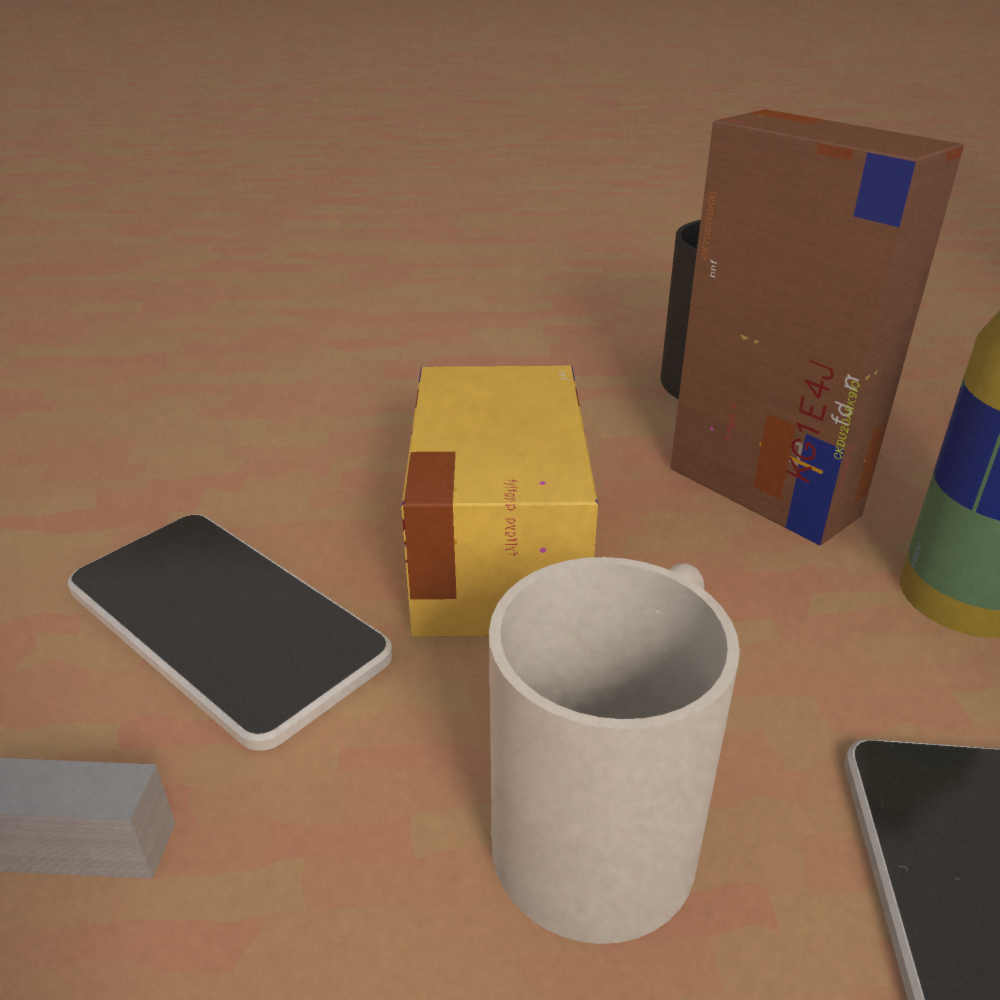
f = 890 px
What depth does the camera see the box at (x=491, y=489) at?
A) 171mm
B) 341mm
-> B
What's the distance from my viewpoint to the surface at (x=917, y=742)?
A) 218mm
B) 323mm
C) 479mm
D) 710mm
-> B
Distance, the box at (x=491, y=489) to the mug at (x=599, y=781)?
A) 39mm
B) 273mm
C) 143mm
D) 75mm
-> C
